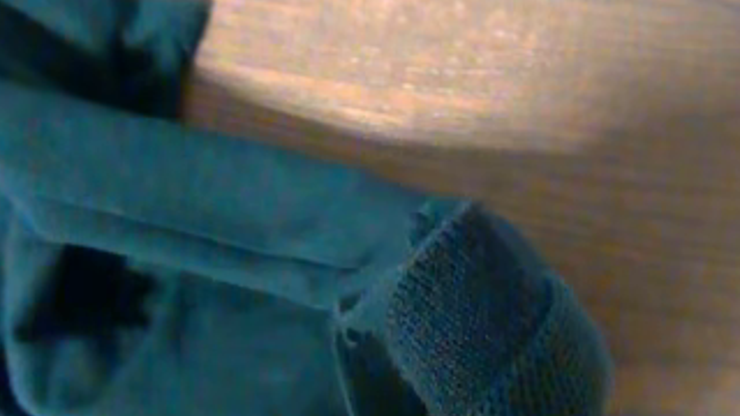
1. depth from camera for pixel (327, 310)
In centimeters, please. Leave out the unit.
33.2
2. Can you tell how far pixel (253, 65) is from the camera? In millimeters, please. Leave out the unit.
377
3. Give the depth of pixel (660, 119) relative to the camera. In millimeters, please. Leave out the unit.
307
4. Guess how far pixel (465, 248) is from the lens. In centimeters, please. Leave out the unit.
8.9
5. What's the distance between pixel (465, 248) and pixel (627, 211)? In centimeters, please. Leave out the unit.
23.9
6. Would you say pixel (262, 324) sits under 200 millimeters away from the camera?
No.
